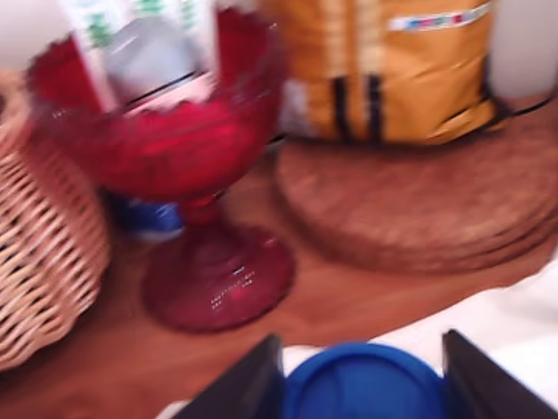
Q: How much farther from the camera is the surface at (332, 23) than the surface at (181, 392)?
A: approximately 6.2 centimetres
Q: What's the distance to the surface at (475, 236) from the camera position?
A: approximately 43.1 centimetres
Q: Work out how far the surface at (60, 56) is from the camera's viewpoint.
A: approximately 42.2 centimetres
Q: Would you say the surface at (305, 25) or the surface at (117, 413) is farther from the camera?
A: the surface at (305, 25)
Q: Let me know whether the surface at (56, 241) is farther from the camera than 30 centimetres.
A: yes
